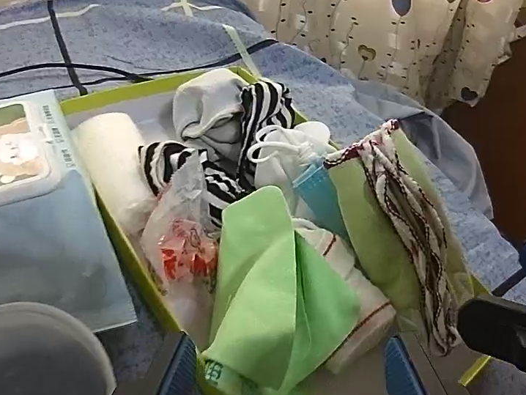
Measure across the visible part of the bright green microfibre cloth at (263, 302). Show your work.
Actual span ≈ 7.3 cm
Endpoints: (220, 242), (312, 371)
Span in the image = √((312 − 220)² + (371 − 242)²) = 158 px
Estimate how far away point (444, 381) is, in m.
0.093
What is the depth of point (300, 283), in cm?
18.9
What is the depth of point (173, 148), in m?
0.246
